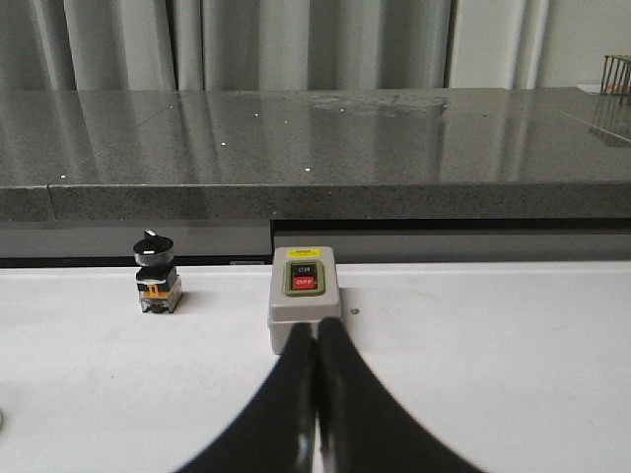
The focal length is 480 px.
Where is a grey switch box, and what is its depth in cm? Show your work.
Location: (303, 291)
Opposite edges: (269, 300), (339, 298)
Size in the image = sqrt((339 - 269)^2 + (300 - 298)^2) = 70 px
Real size: about 5.7 cm
Depth = focal length * real size / size in the image = 480 * 5.7 / 70 = 39.1 cm
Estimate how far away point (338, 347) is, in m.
0.097
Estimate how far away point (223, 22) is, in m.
1.019
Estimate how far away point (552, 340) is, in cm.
42.6
